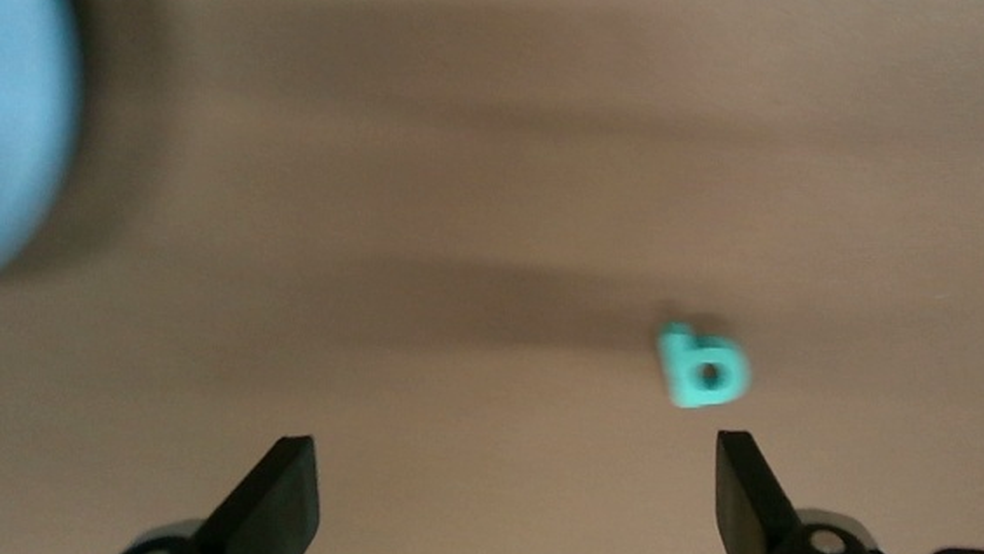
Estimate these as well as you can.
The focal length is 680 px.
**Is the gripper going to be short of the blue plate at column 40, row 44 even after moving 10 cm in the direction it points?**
nope

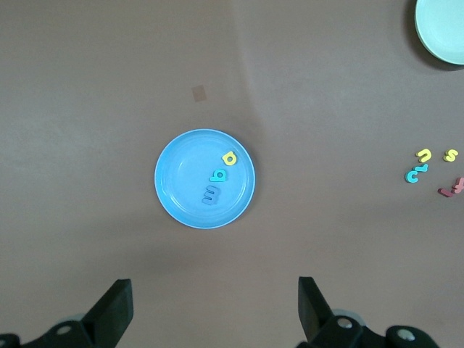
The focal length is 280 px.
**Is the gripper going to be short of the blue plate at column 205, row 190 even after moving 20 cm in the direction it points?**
yep

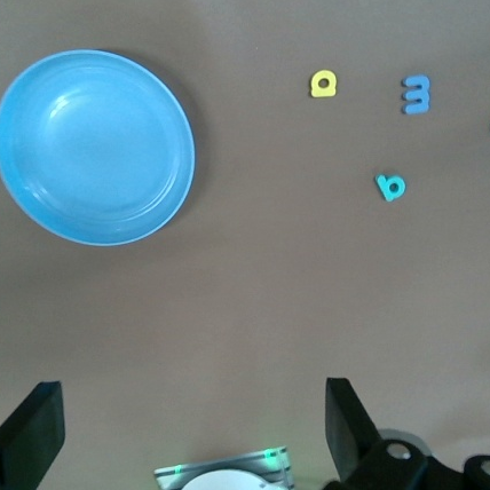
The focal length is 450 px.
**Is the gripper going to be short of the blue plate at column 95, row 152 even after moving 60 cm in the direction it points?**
nope

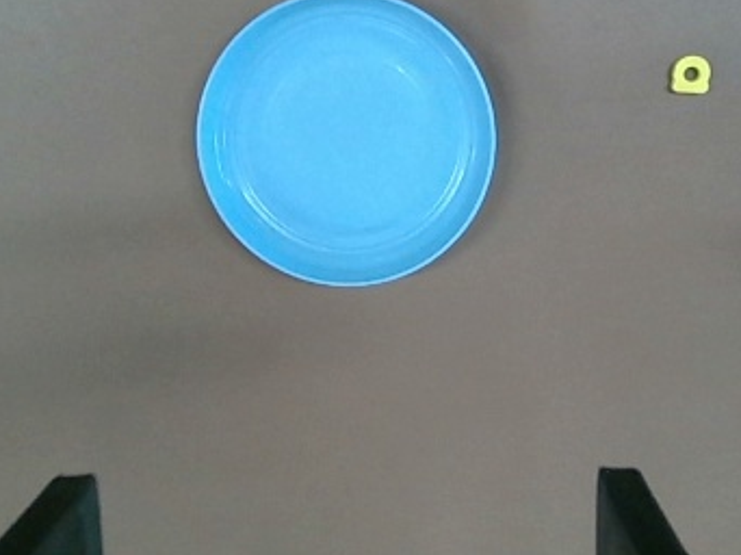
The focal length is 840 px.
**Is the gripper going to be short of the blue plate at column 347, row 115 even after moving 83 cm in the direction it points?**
nope

